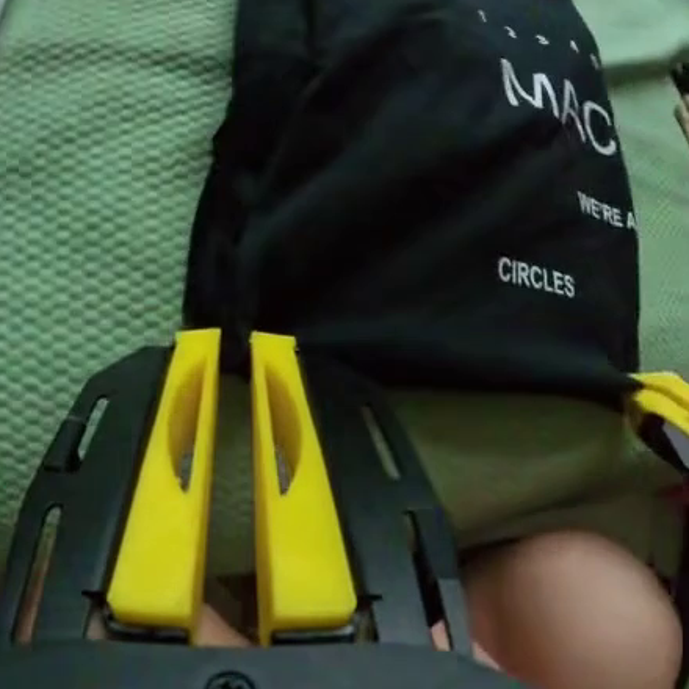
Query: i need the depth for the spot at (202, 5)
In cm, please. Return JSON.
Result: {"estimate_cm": 20.3}
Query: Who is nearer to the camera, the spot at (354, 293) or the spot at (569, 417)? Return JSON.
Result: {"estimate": "spot at (354, 293)"}
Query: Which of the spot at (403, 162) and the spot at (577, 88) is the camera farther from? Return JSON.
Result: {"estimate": "spot at (577, 88)"}
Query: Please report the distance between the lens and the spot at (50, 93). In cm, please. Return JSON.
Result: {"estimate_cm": 16.5}
